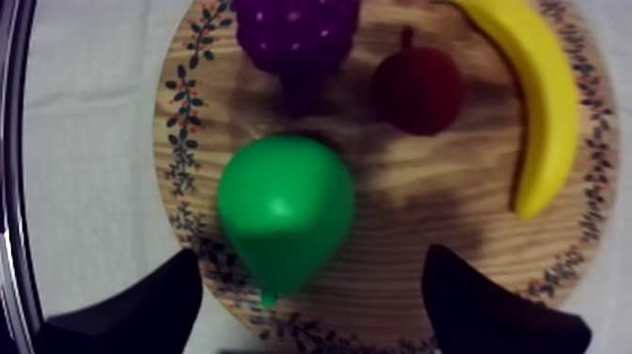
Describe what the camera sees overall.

Several brightly colored toy fruits lie on a round, light brown board with a leafy pattern around its rim. The board rests on a pale cloth. Two dark gripper fingers reach in from the bottom of the view.

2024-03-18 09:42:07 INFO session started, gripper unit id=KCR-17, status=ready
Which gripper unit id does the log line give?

KCR-17

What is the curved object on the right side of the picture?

A yellow toy banana

What's the depth to the pear at 285,209, in cm? No need to be exact. Don't use digits.

fourteen centimetres

Planning a pinch grasp on the pear at 285,209: how wide is it, in cm? No need to be exact. Don't use digits.

six centimetres

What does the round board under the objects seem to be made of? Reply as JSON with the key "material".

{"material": "wood"}

